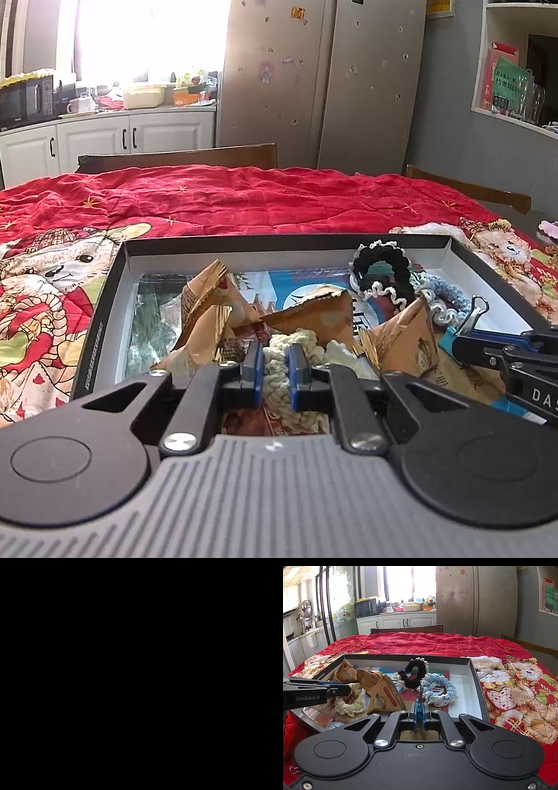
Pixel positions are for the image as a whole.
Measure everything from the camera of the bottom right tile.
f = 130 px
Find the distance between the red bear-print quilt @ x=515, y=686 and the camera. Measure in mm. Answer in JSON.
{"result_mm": 214}

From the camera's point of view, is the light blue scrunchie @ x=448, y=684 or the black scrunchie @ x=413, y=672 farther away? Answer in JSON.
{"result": "black scrunchie"}

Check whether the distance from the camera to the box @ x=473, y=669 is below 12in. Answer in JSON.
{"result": true}

